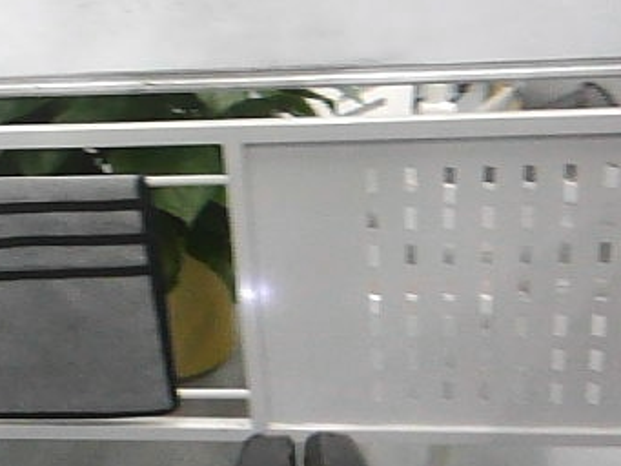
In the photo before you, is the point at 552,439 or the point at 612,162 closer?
the point at 612,162

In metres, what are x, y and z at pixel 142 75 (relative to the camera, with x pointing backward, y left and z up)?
(-0.893, 0.165, 0.155)

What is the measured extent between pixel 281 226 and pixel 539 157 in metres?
0.271

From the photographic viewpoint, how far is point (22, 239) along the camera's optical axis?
0.958 m

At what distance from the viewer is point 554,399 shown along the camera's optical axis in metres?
1.004

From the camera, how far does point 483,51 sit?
2.829 ft

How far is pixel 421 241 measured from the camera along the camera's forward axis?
94.5cm

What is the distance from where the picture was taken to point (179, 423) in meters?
1.051

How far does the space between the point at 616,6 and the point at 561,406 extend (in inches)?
17.13

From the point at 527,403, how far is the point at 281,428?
282mm

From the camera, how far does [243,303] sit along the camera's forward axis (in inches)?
39.02

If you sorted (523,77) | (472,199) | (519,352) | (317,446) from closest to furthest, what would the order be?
(317,446), (523,77), (472,199), (519,352)

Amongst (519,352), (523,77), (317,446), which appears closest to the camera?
(317,446)

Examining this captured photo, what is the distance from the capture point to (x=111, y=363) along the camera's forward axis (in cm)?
101.1

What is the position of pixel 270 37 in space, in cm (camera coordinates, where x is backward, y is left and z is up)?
(-87.1, 3.9, 18.7)

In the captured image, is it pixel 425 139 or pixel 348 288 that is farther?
pixel 348 288

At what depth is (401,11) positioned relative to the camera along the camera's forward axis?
33.64 inches

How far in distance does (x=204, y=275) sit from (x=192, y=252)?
0.124 metres

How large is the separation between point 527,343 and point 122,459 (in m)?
0.970

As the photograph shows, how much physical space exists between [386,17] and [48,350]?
0.519 meters

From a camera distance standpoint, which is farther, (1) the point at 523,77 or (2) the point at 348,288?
(2) the point at 348,288

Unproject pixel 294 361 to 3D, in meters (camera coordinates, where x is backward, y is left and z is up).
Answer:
(-1.015, 0.019, -0.146)

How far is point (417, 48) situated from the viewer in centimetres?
86.5
